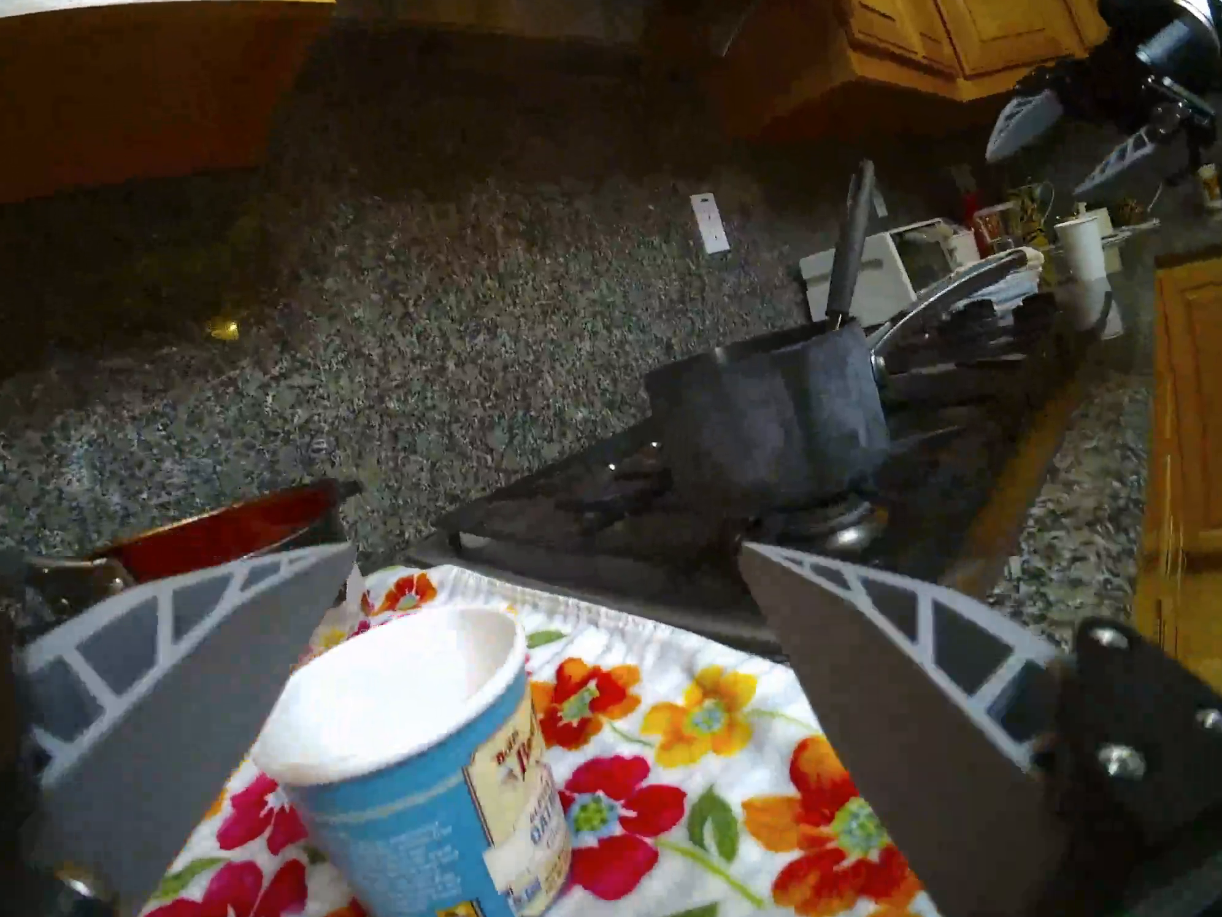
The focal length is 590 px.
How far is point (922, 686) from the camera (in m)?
0.063
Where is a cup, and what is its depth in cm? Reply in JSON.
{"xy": [432, 784], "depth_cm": 14.3}
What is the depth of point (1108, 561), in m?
0.232
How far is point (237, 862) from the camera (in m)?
0.210
